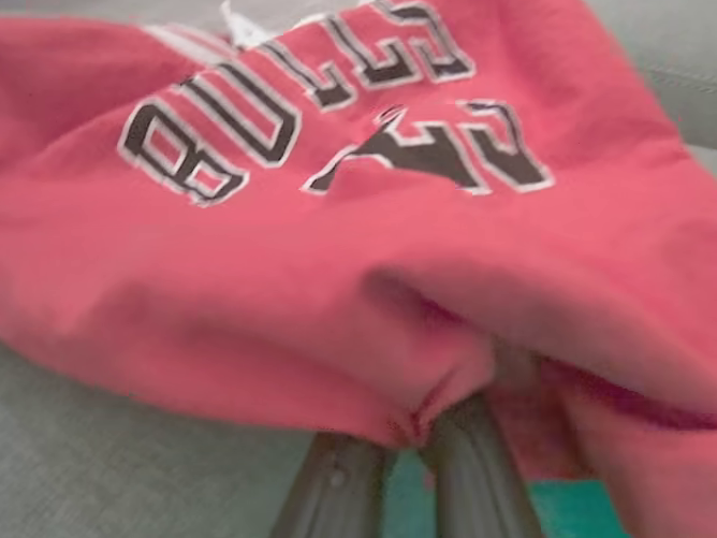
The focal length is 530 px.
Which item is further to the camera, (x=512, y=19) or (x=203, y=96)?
(x=512, y=19)

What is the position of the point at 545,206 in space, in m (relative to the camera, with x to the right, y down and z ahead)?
(0.055, -0.018, 0.152)

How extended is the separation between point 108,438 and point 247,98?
0.14 m

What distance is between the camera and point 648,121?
0.18 m

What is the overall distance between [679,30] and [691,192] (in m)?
0.34

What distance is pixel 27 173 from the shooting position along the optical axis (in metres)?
0.19

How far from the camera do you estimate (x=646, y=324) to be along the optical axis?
0.08 m

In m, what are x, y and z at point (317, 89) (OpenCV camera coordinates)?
(-0.017, -0.073, 0.220)

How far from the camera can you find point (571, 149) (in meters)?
0.18

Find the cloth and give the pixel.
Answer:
[253,275]

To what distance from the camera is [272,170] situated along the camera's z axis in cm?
20.0

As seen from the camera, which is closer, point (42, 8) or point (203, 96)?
point (203, 96)

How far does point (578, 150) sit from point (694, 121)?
275 millimetres

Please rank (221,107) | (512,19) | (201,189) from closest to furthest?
1. (201,189)
2. (221,107)
3. (512,19)

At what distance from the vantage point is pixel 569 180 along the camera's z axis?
17.0 cm

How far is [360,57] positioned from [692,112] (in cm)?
29.4

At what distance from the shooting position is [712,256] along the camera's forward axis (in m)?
0.12

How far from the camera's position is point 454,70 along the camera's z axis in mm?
242
